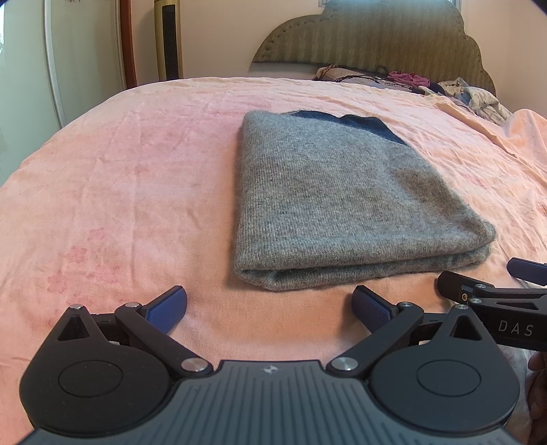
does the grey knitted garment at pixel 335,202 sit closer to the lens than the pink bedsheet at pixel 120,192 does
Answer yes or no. Yes.
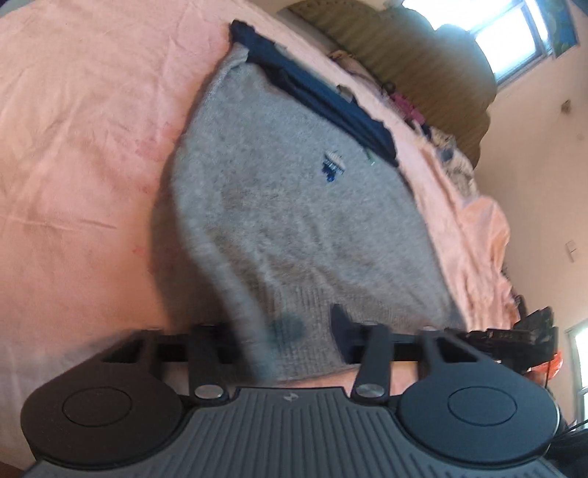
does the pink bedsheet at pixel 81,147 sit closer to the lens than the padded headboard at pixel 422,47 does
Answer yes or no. Yes.
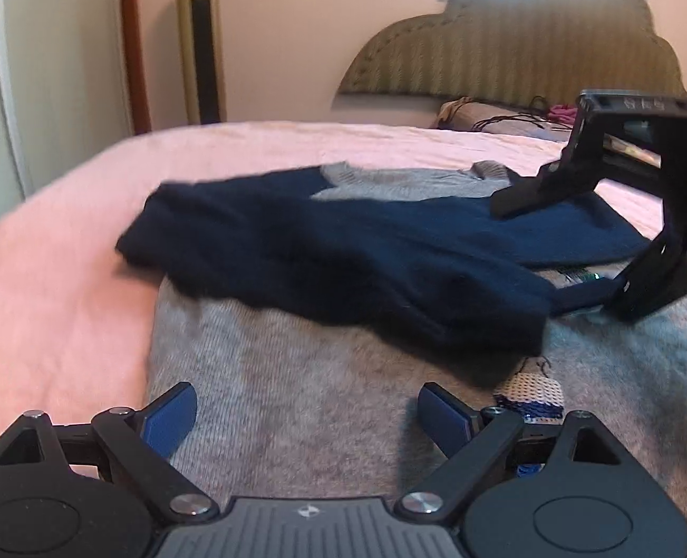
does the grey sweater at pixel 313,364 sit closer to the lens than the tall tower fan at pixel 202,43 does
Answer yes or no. Yes.
